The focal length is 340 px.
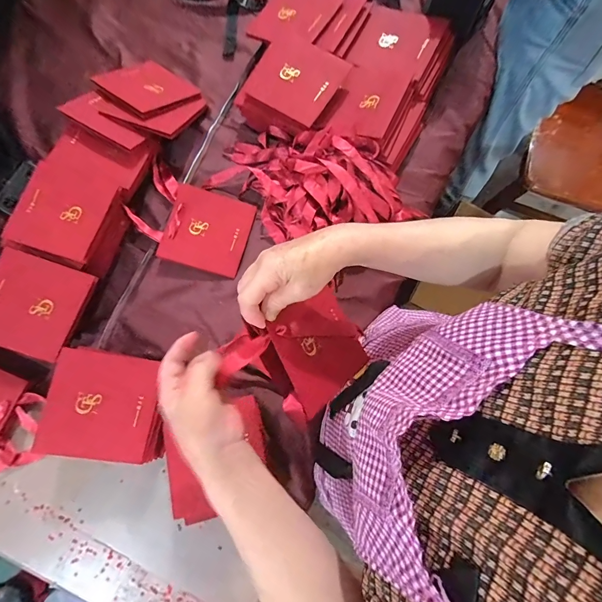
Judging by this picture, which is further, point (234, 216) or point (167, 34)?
point (167, 34)

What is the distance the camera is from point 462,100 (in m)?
0.670

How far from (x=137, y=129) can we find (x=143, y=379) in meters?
0.429

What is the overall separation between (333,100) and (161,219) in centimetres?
37.8

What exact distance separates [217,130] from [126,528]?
0.701 meters

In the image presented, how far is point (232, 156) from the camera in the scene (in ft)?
2.143

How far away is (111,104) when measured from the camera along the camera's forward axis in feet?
1.967

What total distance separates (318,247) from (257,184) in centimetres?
35.1

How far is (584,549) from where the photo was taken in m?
0.154

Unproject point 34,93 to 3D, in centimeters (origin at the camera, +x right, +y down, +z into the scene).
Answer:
(-51.2, -39.7, 65.2)

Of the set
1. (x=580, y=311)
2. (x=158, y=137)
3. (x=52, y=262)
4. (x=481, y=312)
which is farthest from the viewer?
(x=158, y=137)

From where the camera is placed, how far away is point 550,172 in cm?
112.2

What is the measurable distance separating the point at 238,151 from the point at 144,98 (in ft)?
0.608

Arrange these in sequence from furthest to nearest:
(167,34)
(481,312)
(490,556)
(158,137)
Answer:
(167,34), (158,137), (481,312), (490,556)

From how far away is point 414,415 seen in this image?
220 millimetres

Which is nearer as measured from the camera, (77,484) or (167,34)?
(77,484)

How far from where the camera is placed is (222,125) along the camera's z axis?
0.657m

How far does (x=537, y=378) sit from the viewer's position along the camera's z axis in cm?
21.1

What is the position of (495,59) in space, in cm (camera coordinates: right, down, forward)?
(39.6, -49.0, 69.1)

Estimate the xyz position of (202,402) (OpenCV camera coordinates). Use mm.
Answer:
(-95, 98, 326)

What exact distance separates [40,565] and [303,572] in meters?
0.464

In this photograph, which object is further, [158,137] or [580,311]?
[158,137]

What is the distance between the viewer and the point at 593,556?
0.151 metres
